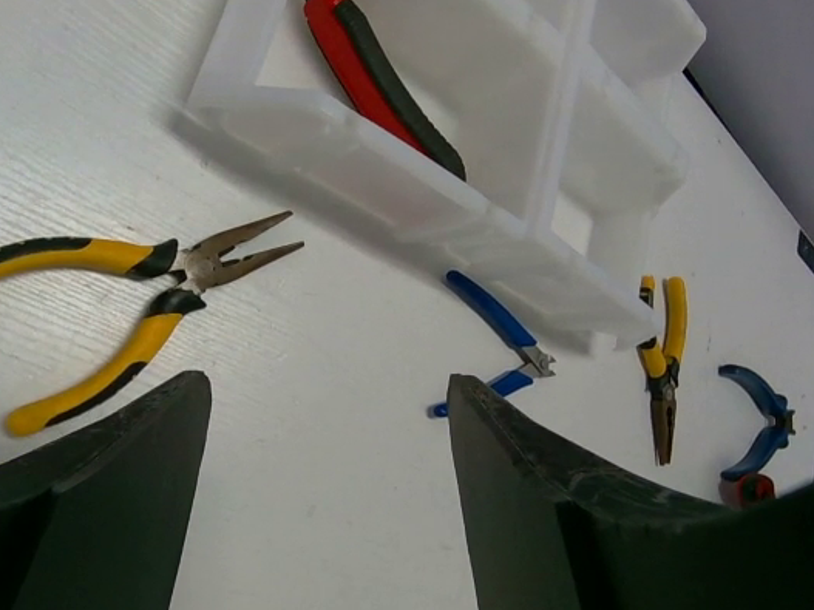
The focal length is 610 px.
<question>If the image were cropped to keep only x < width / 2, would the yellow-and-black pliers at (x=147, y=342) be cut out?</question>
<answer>No</answer>
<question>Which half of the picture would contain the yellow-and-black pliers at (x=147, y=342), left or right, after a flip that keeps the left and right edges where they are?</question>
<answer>Left</answer>
